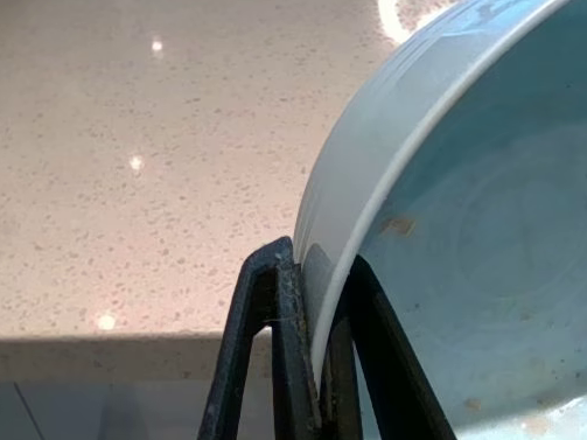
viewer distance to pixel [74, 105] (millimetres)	442
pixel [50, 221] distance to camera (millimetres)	373
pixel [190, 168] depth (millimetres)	399
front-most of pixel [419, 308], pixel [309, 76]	pixel [419, 308]
